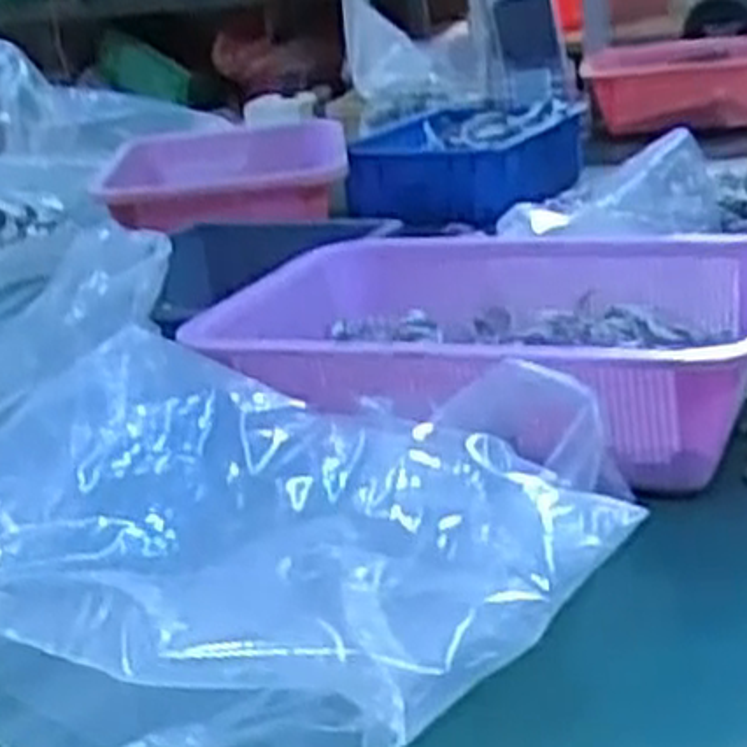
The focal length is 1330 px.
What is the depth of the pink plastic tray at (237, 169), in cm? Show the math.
Opposite edges: (95, 191), (347, 166)
Actual span ≈ 24.0 cm
Apparent span = √((347 − 95)² + (191 − 166)²) = 253 px
Distance from the camera = focal length × actual span / apparent span = 1330 × 24.0 / 253 = 126.2 cm
